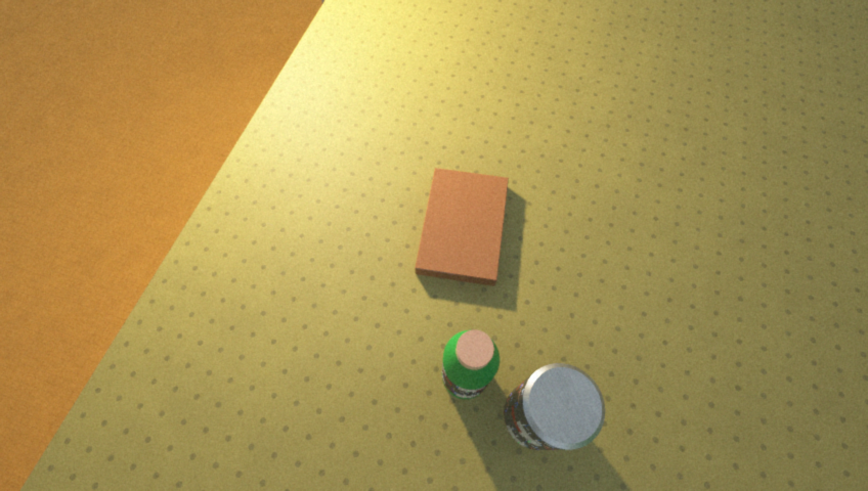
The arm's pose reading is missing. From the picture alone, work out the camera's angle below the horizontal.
65°
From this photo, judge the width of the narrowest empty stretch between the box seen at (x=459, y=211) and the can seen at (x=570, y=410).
0.114 m
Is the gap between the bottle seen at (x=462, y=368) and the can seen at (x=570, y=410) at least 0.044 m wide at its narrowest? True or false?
false
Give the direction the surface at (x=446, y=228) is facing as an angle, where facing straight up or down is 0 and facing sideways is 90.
0°
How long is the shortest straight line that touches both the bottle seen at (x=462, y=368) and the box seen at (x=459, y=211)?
0.081 m
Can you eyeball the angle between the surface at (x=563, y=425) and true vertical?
90°
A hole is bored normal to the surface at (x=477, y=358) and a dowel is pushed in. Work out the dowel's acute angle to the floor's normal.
0°
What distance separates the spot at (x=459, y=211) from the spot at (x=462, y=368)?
0.227 m
